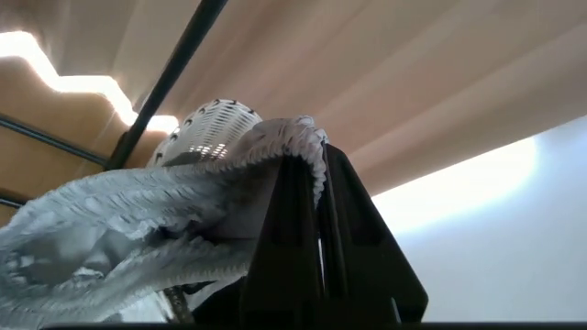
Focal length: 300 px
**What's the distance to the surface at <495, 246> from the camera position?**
0.733 m

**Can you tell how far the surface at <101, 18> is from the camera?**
0.644 m

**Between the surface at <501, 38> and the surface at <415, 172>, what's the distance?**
0.435 m

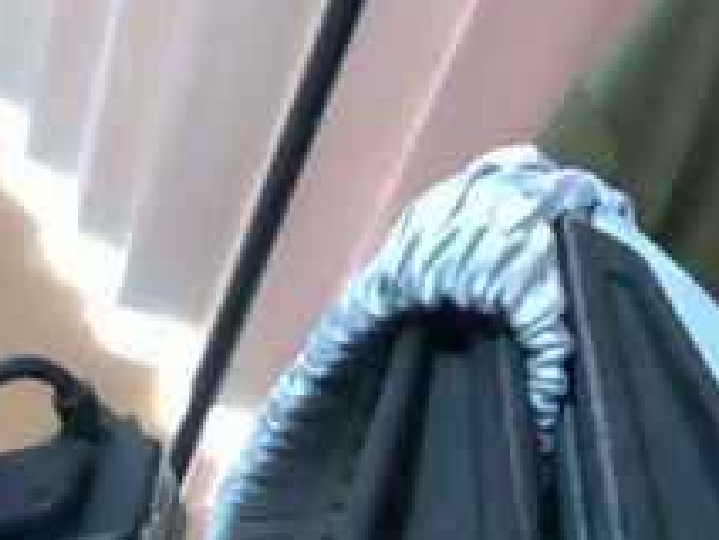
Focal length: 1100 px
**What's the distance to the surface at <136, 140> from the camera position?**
1.277 m

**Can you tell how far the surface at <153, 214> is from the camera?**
1.254 m

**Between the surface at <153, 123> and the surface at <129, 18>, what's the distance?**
0.115 m

